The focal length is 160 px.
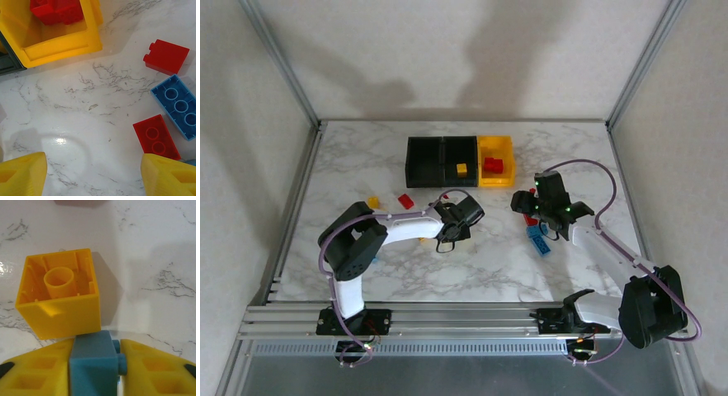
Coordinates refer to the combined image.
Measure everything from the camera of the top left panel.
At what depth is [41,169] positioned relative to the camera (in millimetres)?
85

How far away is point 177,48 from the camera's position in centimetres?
18.5

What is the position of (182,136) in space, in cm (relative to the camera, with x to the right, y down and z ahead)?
(8.8, 4.0, 16.9)

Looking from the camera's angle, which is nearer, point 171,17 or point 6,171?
point 6,171

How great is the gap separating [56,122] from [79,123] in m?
0.037

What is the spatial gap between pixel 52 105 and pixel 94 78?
0.252 feet

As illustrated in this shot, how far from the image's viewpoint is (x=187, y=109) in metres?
0.162

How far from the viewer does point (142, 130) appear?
0.176m

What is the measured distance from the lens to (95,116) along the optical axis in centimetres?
21.9

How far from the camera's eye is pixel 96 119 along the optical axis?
21.8 centimetres

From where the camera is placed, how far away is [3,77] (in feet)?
0.945

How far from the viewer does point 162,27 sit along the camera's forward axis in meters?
0.210

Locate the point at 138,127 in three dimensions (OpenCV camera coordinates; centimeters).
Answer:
(4.5, 3.2, 17.8)

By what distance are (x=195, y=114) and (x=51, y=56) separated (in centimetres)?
18.7

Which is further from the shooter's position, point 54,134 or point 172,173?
point 54,134

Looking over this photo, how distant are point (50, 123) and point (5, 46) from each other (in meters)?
0.124

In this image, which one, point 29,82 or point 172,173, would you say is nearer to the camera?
point 172,173
